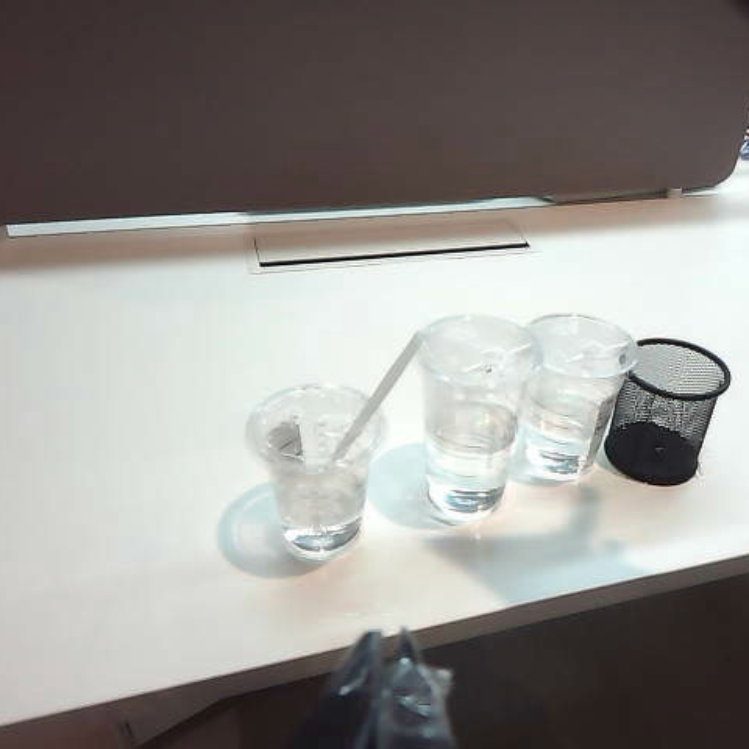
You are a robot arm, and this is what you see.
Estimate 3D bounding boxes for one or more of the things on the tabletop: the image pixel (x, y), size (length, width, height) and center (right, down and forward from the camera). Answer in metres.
- clear plastic cup: [297, 433], [0.090, 0.078, 0.110], [-0.039, 0.079, 0.534] m

